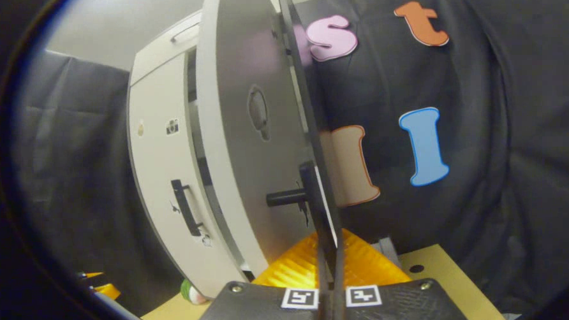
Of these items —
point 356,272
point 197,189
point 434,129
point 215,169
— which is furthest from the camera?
point 434,129

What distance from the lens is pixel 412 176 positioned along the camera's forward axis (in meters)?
0.63

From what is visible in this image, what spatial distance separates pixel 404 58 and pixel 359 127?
0.36 meters

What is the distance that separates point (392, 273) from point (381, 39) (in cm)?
83.0

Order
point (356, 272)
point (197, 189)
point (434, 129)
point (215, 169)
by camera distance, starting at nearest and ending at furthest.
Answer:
1. point (356, 272)
2. point (215, 169)
3. point (197, 189)
4. point (434, 129)

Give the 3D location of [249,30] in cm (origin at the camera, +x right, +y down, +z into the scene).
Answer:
(-4.3, -14.0, 16.0)

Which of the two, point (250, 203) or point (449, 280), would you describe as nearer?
point (250, 203)

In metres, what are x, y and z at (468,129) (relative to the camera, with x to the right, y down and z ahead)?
(0.674, -0.122, 0.521)

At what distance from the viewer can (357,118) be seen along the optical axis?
65.1 cm

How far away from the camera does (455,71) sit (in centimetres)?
50.0

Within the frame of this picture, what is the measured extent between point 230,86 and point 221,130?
1.48 inches

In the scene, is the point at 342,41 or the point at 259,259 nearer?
the point at 259,259

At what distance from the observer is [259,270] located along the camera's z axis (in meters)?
0.11

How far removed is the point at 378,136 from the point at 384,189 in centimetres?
21.9

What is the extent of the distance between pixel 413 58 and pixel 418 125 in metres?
0.30

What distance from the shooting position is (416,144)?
60.3cm

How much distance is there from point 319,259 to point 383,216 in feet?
2.32

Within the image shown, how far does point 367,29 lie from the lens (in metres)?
0.59

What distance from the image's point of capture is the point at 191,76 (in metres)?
0.41

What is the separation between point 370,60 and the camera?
0.61 meters

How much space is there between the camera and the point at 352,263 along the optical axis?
94 millimetres

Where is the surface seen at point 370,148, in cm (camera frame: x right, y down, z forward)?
(29.4, -4.4, 65.3)

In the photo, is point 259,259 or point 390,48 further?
point 390,48
